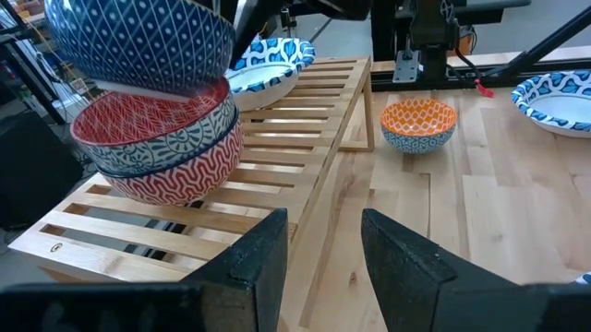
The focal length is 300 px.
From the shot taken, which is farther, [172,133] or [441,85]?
[441,85]

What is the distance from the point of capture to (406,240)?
0.079m

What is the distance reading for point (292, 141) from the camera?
12.05 inches

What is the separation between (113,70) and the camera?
0.535ft

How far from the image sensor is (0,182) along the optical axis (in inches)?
69.31

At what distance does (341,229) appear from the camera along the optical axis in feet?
1.386

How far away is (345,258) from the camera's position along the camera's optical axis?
38.6 centimetres

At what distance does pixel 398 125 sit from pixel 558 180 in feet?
0.788

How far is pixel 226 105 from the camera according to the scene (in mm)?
230

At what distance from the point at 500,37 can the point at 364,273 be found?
10.397 ft

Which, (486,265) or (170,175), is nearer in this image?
(170,175)

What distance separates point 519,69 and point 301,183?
0.612m

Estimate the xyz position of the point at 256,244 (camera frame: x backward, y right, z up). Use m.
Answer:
(-0.076, -0.011, -0.019)

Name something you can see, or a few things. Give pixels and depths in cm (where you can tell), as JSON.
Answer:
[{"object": "small bowl", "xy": [139, 38], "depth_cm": 15.4}, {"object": "wide blue-rimmed bowl", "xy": [269, 76]}]

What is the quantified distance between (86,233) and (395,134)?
1.373 feet

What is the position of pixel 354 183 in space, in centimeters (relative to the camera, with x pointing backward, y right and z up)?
(-48.7, 9.1, -2.5)

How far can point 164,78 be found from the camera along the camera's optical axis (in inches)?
6.80

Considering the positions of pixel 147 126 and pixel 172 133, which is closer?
pixel 172 133
